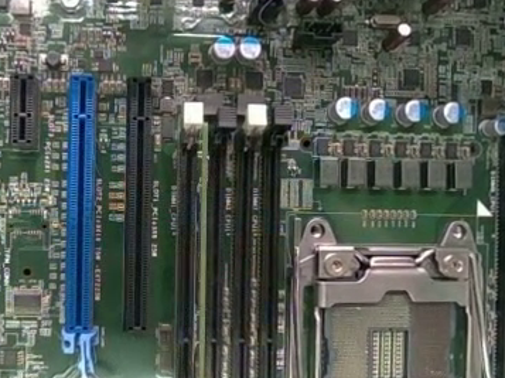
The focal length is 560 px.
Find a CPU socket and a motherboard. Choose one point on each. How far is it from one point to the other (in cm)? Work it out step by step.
CPU socket: at (389, 370), depth: about 21.1 cm
Motherboard: at (75, 204), depth: about 19.8 cm
Difference in the image plane: about 13.3 cm
Depth difference = 21.1 - 19.8 = 1.3 cm
Distance = sqrt(difference in the image plane^2 + depth difference^2) = sqrt(13.3^2 + 1.3^2) = 13.4 cm
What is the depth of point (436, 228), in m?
0.215
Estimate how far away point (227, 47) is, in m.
0.202
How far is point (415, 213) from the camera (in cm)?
21.4
